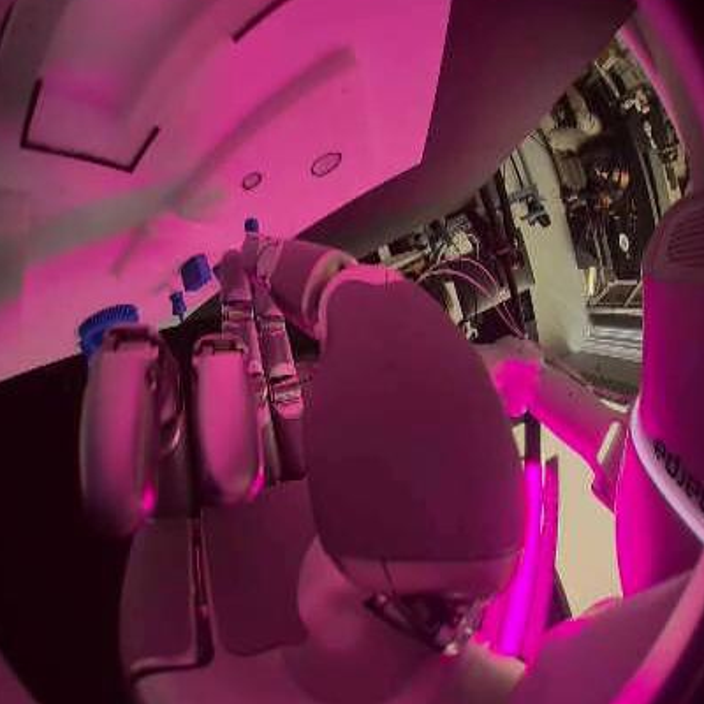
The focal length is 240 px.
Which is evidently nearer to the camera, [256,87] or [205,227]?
[256,87]

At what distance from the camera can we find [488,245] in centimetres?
58.5

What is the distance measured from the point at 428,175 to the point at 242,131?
251mm

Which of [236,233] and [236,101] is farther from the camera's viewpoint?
[236,233]

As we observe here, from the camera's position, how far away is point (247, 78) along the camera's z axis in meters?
0.06

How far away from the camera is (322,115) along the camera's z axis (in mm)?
97

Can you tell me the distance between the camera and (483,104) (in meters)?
0.14

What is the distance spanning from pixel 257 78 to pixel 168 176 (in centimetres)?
5.6

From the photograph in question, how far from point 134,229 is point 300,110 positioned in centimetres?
10.4

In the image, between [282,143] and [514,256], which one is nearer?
[282,143]

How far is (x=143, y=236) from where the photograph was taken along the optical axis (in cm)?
9.8

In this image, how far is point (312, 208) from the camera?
0.20 metres

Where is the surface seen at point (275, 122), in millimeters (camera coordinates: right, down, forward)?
(-33, -85, 85)

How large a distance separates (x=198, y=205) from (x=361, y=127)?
0.351 feet

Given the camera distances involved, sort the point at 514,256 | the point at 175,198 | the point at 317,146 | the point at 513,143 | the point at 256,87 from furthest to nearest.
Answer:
the point at 514,256, the point at 513,143, the point at 317,146, the point at 175,198, the point at 256,87

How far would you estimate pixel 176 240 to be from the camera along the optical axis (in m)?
0.12

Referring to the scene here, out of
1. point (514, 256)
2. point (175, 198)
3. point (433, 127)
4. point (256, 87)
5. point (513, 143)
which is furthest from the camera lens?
point (514, 256)

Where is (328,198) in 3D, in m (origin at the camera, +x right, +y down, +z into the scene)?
(-0.020, -0.112, 0.197)

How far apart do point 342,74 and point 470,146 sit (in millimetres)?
219

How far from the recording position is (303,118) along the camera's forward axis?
0.304 feet

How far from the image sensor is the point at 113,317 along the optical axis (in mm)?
137

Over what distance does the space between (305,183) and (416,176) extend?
163 millimetres

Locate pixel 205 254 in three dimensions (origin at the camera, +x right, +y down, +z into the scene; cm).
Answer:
(-11.7, -6.3, 16.1)
